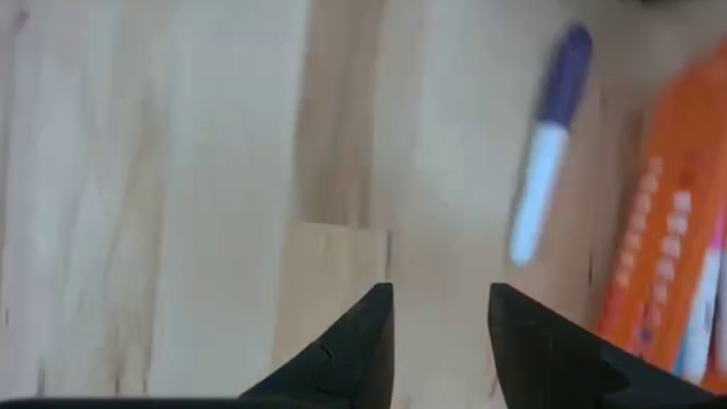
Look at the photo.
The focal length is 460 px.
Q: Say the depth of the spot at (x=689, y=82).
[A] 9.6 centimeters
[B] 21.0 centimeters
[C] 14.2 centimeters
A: C
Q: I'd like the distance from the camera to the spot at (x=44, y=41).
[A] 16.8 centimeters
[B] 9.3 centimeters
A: A
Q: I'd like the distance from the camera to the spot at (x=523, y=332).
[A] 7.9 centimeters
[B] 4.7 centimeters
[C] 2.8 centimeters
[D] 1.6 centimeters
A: A
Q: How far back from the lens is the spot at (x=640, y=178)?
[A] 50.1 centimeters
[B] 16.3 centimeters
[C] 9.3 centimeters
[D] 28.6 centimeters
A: B
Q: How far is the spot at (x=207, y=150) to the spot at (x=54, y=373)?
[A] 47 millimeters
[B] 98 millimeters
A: B
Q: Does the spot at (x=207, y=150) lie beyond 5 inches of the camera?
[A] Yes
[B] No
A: A
